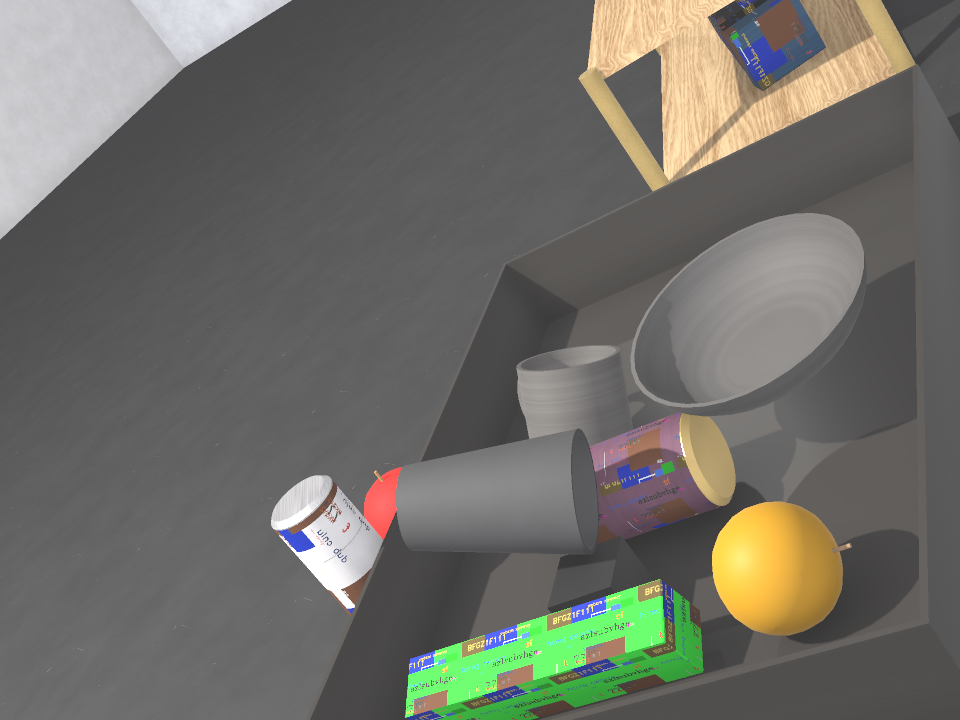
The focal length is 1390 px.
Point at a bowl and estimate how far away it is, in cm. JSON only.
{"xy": [752, 316], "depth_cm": 94.5}
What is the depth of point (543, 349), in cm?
125.9
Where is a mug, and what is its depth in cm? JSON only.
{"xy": [575, 392], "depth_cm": 96.2}
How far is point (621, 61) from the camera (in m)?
1.29
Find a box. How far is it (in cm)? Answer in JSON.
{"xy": [773, 41], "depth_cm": 138.9}
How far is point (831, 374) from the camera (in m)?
0.95
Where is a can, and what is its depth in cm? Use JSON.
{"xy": [661, 475], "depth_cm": 87.5}
